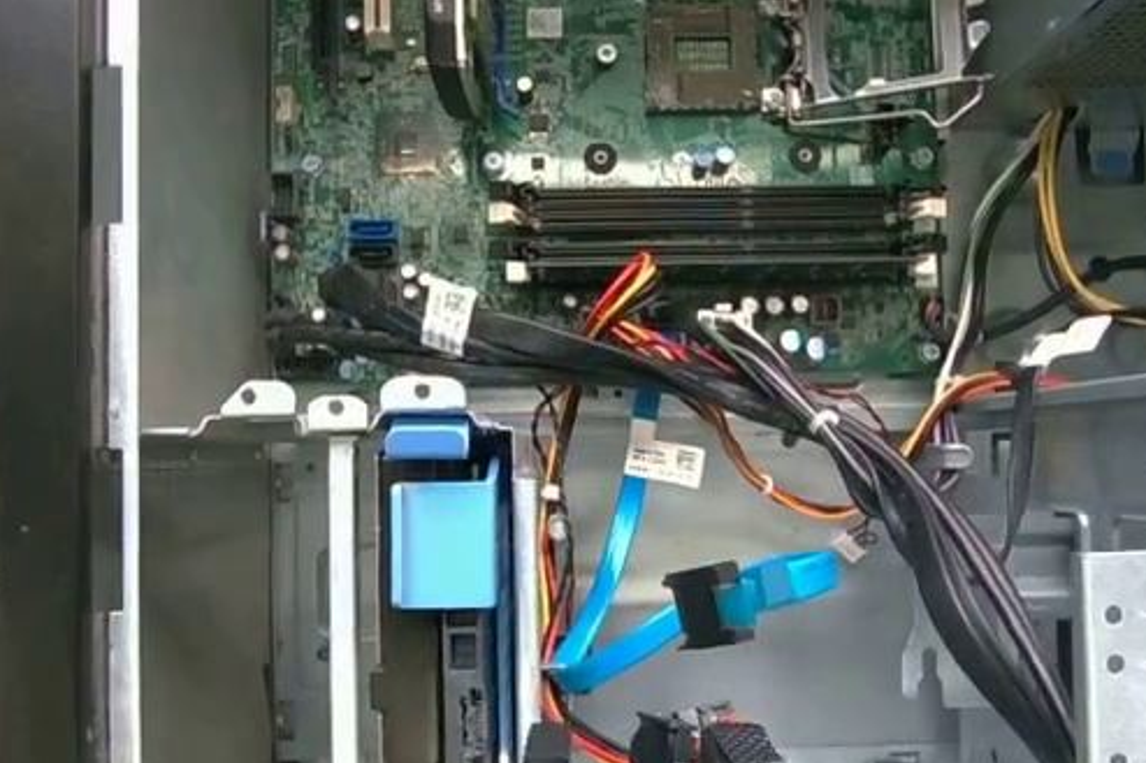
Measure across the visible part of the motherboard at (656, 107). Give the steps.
Physical size ≈ 24.2 cm
Edge pixels: (274, 101), (949, 113)
Size in the image = sqrt((949 - 274)^2 + (113 - 101)^2) = 675 px
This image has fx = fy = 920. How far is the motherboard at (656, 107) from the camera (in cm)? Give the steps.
Distance from the camera = focal length * physical size / size in the image = 920 * 24.2 / 675 = 33.0 cm
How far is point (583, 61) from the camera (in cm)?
33.9
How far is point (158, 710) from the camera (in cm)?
23.8
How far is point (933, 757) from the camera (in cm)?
34.3
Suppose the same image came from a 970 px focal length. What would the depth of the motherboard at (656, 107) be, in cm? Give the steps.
Distance from the camera = focal length * physical size / size in the image = 970 * 24.2 / 675 = 34.8 cm
